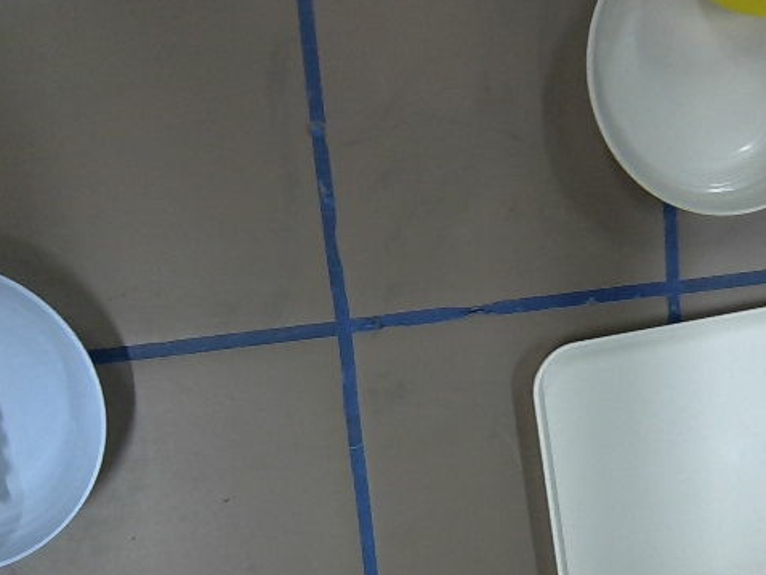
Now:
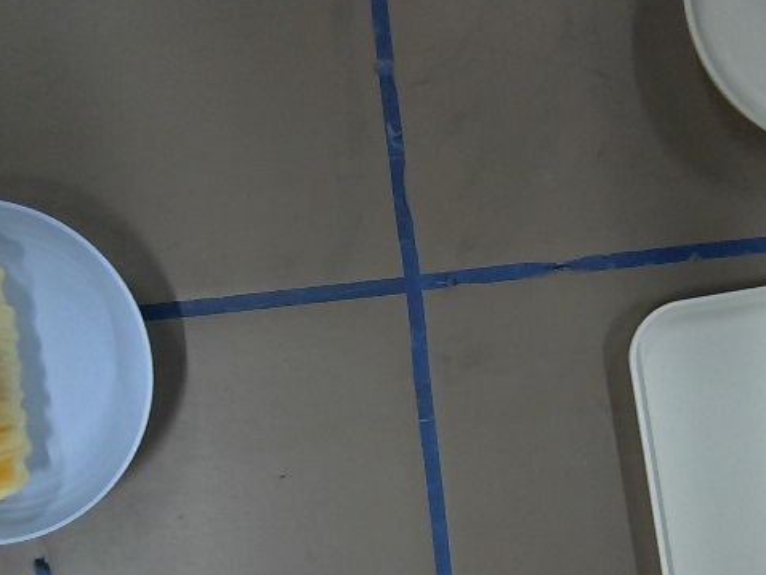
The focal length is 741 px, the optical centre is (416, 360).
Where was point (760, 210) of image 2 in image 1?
[649, 259]
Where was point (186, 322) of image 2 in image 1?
[134, 365]
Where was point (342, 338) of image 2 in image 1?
[279, 377]
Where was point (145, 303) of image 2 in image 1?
[94, 348]
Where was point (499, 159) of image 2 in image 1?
[420, 215]
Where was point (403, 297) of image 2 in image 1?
[334, 339]
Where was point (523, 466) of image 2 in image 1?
[442, 485]
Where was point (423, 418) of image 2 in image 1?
[354, 446]
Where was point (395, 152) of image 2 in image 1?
[326, 209]
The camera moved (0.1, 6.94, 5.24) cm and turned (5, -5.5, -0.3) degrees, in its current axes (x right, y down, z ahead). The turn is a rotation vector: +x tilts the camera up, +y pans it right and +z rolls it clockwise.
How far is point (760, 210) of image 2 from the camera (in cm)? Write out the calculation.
Match in image 1: (649, 259)
Lens distortion: small
With the camera's turn undone = (649, 259) rotated by (-5, 5.5, 0.3) degrees = (728, 323)
Disparity in y = 323 - 210 = 113 px
Pixels from centre = 323 - 360 = -37 px
Depth = (focal length * move down - pixels from centre * move ahead) / disparity = (741 * 6.94 - (-37) * 5.24) / 113 = (5142.54 - (-193.88)) / 113 = 5336.42 / 113 = 47.2 cm
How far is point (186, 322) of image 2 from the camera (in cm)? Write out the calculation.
Match in image 1: (134, 365)
Lens distortion: small
With the camera's turn undone = (134, 365) rotated by (-5, 5.5, 0.3) degrees = (212, 427)
Disparity in y = 427 - 322 = 105 px
Pixels from centre = 427 - 360 = 67 px
Depth = (focal length * move down - pixels from centre * move ahead) / disparity = (741 * 6.94 - 67 * 5.24) / 105 = (5142.54 - 351.08) / 105 = 4791.46 / 105 = 45.6 cm
